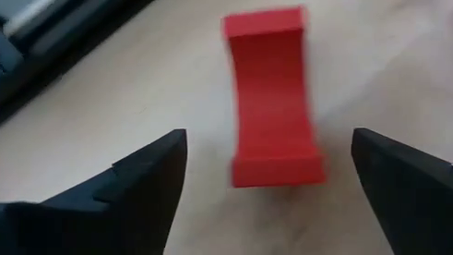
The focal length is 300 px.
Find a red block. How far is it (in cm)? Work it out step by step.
Position in the image: (277, 161)
Endpoints: (261, 11), (279, 185)
Apparent span = sqrt((279 - 261)^2 + (185 - 11)^2) = 175 px
True span ≈ 6.0 cm
Distance from the camera = focal length * true span / apparent span = 300 * 6.0 / 175 = 10.3 cm
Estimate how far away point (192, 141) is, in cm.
13.1
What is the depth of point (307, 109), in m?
0.115
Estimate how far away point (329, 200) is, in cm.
11.8
